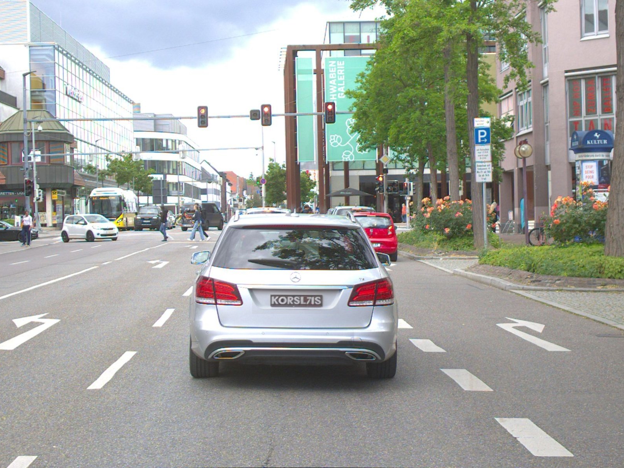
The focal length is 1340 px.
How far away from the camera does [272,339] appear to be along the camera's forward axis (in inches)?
420

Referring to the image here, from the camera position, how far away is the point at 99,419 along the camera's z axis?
9.67m

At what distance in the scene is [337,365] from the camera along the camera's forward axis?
10768 millimetres

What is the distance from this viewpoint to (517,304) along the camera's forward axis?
22236 mm

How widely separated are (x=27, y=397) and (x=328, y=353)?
98.1 inches

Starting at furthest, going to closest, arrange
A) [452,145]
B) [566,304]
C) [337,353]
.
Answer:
[452,145] → [566,304] → [337,353]

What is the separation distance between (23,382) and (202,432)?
323cm

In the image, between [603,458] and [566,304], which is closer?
[603,458]

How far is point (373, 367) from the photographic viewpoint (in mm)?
10818

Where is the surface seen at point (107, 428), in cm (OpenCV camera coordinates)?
(-144, 136, 938)

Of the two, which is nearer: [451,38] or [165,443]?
[165,443]

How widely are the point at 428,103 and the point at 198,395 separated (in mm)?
51259

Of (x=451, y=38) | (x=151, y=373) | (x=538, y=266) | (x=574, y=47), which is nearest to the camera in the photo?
(x=151, y=373)

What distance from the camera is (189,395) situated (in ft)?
36.3

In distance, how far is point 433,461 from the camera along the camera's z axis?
26.6 ft

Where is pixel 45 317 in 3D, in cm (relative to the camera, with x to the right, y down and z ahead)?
(-371, 115, 1853)

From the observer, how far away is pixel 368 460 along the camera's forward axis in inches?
329

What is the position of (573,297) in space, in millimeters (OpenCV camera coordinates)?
(4567, 1099, 23435)

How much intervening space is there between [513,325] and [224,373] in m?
7.30

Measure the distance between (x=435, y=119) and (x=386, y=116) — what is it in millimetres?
3404

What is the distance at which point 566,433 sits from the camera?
30.3 feet

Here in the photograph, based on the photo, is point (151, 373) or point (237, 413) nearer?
point (237, 413)

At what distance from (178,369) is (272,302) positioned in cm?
259
